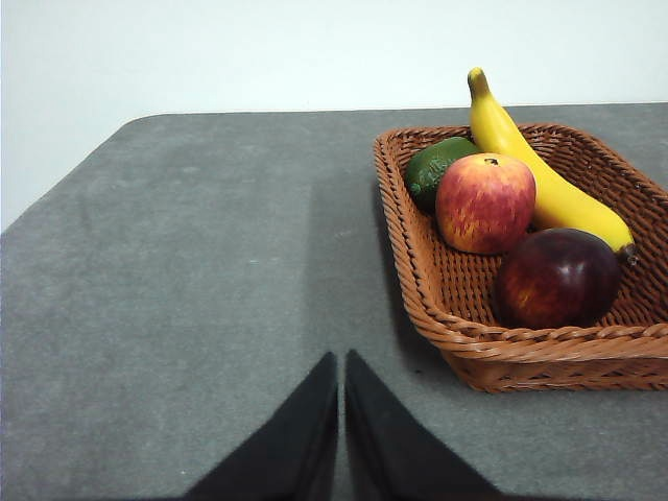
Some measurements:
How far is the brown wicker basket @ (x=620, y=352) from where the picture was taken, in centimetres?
20.5 cm
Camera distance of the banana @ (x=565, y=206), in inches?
13.5 in
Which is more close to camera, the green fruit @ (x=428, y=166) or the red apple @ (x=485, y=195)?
the red apple
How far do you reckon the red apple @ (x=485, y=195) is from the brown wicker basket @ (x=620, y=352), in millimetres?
141 mm
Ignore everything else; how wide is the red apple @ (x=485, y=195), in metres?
0.066 m
